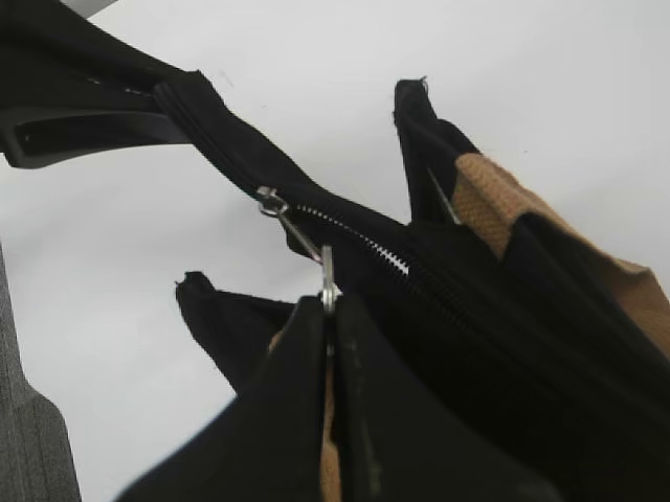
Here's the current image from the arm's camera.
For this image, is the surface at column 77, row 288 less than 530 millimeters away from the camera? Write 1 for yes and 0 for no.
1
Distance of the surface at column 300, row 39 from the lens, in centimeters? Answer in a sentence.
Seen from the camera, the surface at column 300, row 39 lies at a depth of 46.4 centimeters.
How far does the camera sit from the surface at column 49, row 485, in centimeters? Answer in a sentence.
In camera coordinates, the surface at column 49, row 485 has a depth of 34.0 centimeters.
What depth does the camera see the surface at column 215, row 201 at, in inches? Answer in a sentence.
The estimated depth of the surface at column 215, row 201 from the camera is 16.1 inches.
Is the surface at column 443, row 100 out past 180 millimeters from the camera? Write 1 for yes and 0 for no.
1
